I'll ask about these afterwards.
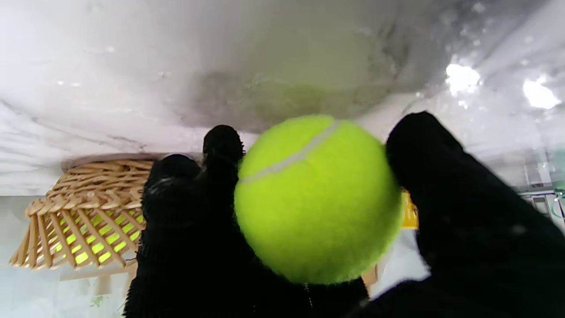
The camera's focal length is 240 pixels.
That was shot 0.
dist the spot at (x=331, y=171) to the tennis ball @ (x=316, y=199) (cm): 1.0
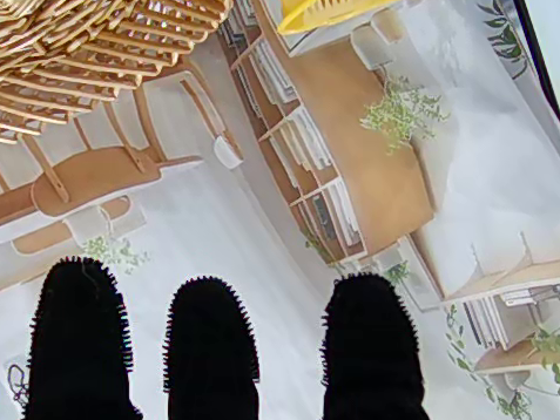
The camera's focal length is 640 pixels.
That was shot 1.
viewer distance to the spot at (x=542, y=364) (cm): 120.2
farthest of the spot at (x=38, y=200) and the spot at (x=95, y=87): spot at (x=38, y=200)
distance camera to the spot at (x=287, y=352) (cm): 83.3
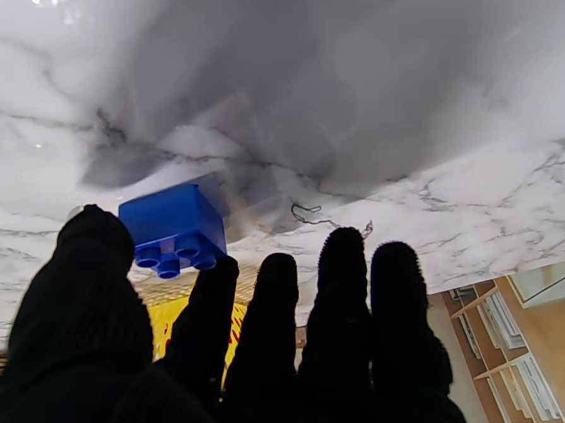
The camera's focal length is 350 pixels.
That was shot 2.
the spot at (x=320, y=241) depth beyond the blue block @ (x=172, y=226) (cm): 8.3
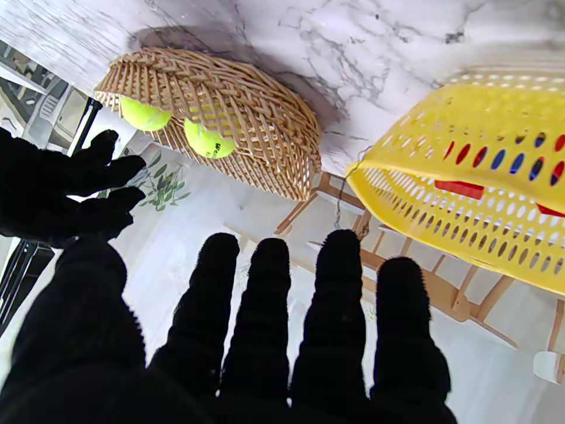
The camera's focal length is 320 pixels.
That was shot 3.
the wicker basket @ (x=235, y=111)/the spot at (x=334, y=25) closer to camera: spot at (x=334, y=25)
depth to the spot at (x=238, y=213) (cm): 84.3
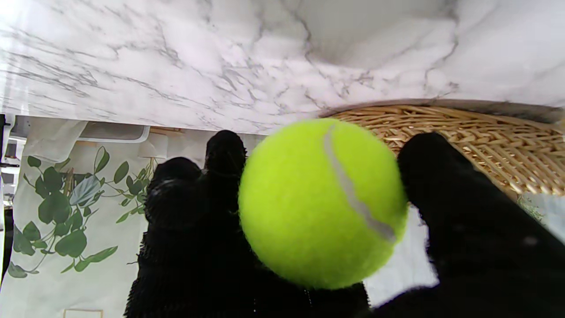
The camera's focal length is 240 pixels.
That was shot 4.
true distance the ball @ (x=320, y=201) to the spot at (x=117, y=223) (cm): 68.9
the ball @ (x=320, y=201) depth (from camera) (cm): 7.6
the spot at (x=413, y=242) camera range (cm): 75.8
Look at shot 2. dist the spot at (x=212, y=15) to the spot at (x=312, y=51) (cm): 2.6
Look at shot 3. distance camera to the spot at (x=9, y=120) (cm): 174.7
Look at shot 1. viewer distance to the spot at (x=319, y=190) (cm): 103.1
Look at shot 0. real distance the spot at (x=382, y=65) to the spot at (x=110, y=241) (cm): 17.8
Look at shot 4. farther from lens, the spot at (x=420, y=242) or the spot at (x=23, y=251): spot at (x=420, y=242)
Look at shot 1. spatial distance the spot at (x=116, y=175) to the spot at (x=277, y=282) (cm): 26.5
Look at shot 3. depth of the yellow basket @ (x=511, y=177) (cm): 14.2
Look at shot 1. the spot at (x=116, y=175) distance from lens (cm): 76.4
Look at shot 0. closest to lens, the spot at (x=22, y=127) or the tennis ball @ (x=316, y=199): tennis ball @ (x=316, y=199)
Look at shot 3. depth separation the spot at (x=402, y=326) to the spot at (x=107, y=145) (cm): 15.1
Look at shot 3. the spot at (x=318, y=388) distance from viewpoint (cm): 9.8
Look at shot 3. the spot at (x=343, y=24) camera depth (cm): 19.4
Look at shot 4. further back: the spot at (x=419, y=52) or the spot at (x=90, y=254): spot at (x=90, y=254)
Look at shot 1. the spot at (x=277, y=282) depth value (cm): 88.0
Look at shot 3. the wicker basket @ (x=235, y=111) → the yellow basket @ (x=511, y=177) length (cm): 19.2
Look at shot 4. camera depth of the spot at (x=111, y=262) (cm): 59.2
